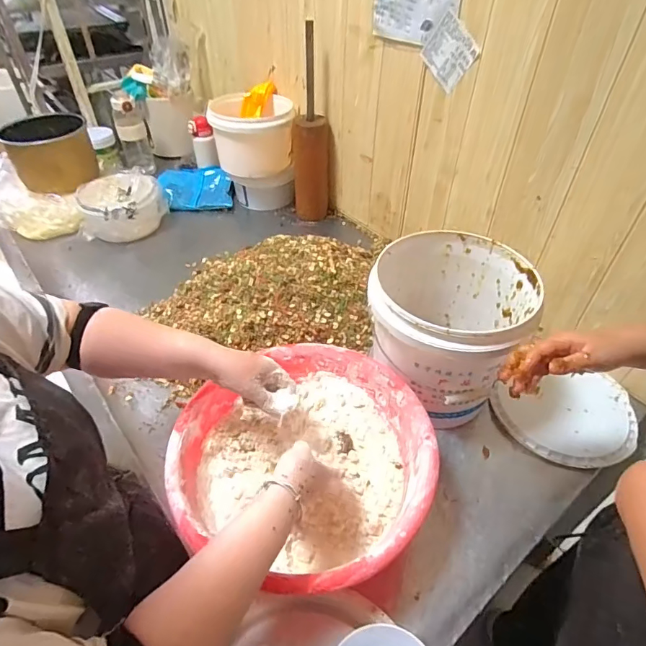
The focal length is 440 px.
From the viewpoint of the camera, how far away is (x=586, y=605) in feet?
2.008

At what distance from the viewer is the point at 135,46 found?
1589 millimetres

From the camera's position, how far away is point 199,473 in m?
0.655

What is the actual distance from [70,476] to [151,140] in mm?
1326

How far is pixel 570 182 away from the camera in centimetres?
75.2

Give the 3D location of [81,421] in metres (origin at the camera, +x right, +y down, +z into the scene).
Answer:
(-0.264, 0.108, 0.479)

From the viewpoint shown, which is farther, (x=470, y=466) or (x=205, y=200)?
(x=205, y=200)

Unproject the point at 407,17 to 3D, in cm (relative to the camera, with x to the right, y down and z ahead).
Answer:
(16.0, -57.7, 84.1)

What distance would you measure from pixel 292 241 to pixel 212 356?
481mm

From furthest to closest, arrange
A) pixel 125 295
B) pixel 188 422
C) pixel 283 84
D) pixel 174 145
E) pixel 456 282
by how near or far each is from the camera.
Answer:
pixel 174 145, pixel 283 84, pixel 125 295, pixel 456 282, pixel 188 422

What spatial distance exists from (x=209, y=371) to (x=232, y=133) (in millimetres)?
868

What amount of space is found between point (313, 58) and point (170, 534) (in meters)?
1.052

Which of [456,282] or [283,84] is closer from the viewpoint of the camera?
[456,282]

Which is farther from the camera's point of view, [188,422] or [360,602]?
[188,422]

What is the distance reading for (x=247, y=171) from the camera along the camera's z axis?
4.169 feet

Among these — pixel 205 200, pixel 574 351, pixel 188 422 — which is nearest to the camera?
pixel 574 351

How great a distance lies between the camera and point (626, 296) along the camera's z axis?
768mm

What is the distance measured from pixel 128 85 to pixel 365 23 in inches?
32.75

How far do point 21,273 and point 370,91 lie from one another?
0.945m

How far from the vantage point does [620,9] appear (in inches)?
23.48

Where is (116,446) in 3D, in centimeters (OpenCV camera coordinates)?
(-35.2, 21.1, 74.7)

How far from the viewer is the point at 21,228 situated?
3.984ft

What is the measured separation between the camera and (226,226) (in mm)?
1295
